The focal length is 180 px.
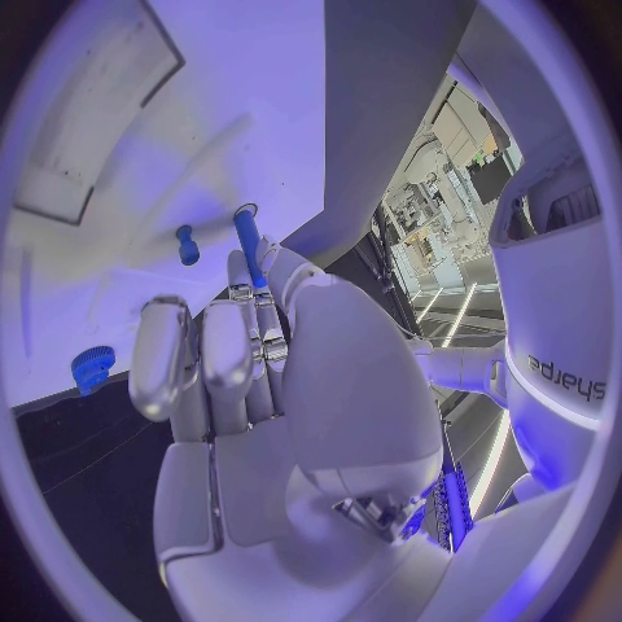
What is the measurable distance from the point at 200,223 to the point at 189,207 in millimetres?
17

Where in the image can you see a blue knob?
[92,367]

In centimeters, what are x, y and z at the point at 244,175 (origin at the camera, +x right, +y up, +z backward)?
(-4.1, 7.3, -10.0)

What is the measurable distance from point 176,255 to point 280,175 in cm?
9.7

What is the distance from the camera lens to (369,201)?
303 millimetres

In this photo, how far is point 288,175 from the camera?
0.422ft

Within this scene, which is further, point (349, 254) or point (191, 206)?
point (349, 254)

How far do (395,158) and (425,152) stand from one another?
7.577 feet

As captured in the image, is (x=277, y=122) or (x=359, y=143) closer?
(x=277, y=122)

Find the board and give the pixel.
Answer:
[92, 97]

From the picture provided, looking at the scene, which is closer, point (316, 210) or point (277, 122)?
point (277, 122)

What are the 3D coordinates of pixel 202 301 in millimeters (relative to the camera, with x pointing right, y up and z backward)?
(-139, 10, -213)

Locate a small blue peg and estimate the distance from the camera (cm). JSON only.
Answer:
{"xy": [187, 245], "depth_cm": 9.4}

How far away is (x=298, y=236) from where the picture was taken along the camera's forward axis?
0.253m

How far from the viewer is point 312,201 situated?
0.189 metres

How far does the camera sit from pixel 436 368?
37.9 centimetres

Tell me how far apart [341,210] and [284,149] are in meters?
0.184

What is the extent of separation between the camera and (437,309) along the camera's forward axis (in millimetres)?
3850

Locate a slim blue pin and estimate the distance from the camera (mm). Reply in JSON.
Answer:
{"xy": [248, 241], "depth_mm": 126}

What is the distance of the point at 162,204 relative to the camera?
73 mm

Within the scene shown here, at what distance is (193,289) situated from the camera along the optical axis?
17.2cm
